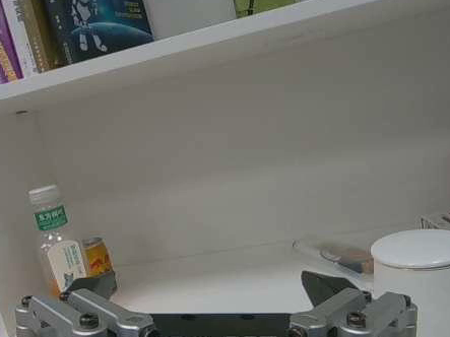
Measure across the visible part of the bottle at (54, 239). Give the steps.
Physical size ~ 4.6 cm
Endpoints: (40, 244), (73, 233)
Size in the image = sqrt((73 - 40)**2 + (244 - 233)**2) = 35 px
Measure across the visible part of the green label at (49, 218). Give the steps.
Physical size ~ 3.9 cm
Endpoints: (36, 223), (65, 214)
Size in the image = sqrt((65 - 36)**2 + (223 - 214)**2) = 30 px
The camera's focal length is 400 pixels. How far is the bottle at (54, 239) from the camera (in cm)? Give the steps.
Depth = focal length * physical size / size in the image = 400 * 4.6 / 35 = 52.6 cm
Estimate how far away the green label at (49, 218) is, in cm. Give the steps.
Depth = focal length * physical size / size in the image = 400 * 3.9 / 30 = 52.0 cm
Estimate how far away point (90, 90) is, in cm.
59.7
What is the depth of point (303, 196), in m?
0.675
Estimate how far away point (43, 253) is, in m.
0.537
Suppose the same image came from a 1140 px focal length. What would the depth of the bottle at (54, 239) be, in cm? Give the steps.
Depth = focal length * physical size / size in the image = 1140 * 4.6 / 35 = 149.8 cm
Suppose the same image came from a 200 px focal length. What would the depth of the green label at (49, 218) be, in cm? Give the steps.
Depth = focal length * physical size / size in the image = 200 * 3.9 / 30 = 26.0 cm
